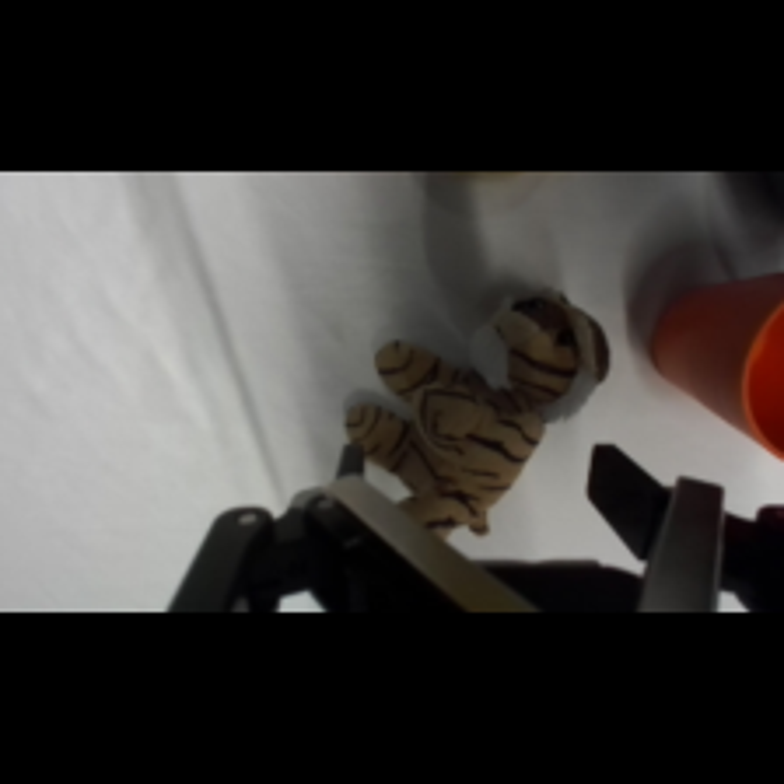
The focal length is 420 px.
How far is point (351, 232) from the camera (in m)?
0.223
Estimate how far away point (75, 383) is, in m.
0.248
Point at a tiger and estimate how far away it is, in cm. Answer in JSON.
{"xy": [474, 411], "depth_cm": 17.6}
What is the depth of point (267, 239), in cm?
22.5
